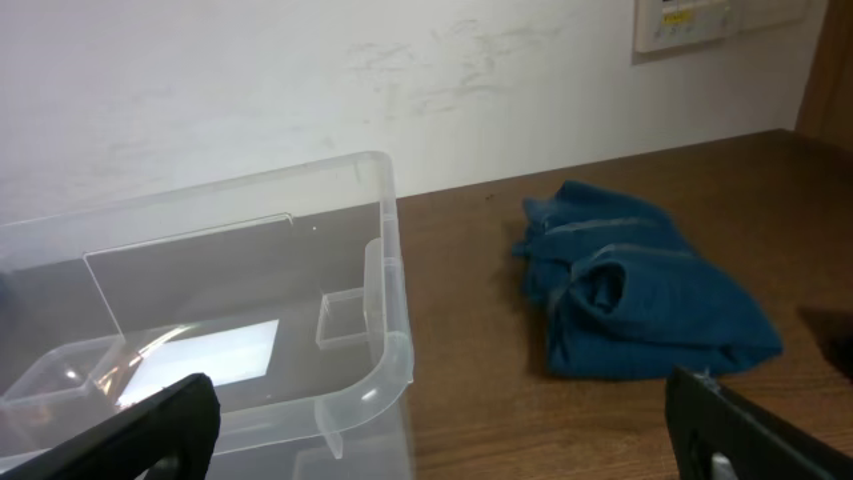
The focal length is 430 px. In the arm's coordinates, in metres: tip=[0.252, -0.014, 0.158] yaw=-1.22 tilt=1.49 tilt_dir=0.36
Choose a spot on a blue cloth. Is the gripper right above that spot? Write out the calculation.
Blue cloth: at (649, 312)
Where the gripper would land: below the picture
Gap right in the picture ≈ 0.123 m
Gap up in the picture ≈ 0.144 m
Picture right, in the arm's axes = (cos(yaw), sin(yaw)) = (cos(-1.22), sin(-1.22)) = (0.344, -0.939)
Picture up, in the arm's axes = (-sin(yaw), cos(yaw)) = (0.939, 0.344)
Move = gap right · picture right + gap up · picture up = 0.123 · (0.344, -0.939) + 0.144 · (0.939, 0.344) = (0.178, -0.066) m
Goal = tip + move = (0.252, -0.014) + (0.178, -0.066) = (0.430, -0.080) m
Length of the move = √(0.178² + (-0.066)²) = 0.190 m
Lined up (within 0.02 m)? 0.190 ≥ 0.02, so no
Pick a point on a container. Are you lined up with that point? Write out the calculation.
Container: at (227, 279)
Where the gripper would land: below the picture
Gap right in the picture ≈ -0.214 m
Gap up in the picture ≈ 0.280 m
Picture right, in the arm's axes = (cos(yaw), sin(yaw)) = (cos(-1.22), sin(-1.22)) = (0.344, -0.939)
Picture up, in the arm's axes = (-sin(yaw), cos(yaw)) = (0.939, 0.344)
Move = gap right · picture right + gap up · picture up = -0.214 · (0.344, -0.939) + 0.280 · (0.939, 0.344) = (0.189, 0.297) m
Goal = tip + move = (0.252, -0.014) + (0.189, 0.297) = (0.441, 0.283) m
Length of the move = √(0.189² + 0.297²) = 0.352 m
Lined up (within 0.02 m)? 0.352 ≥ 0.02, so no
